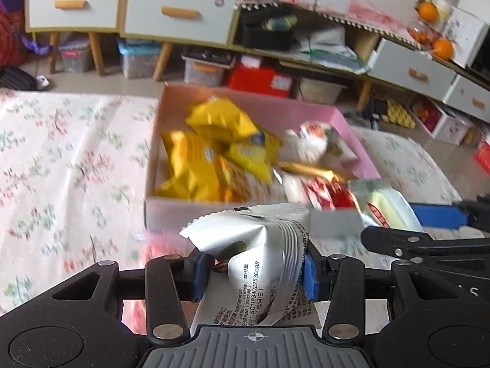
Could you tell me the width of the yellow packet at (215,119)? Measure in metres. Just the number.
0.061
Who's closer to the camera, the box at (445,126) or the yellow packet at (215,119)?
yellow packet
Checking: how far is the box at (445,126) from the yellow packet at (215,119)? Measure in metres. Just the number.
1.468
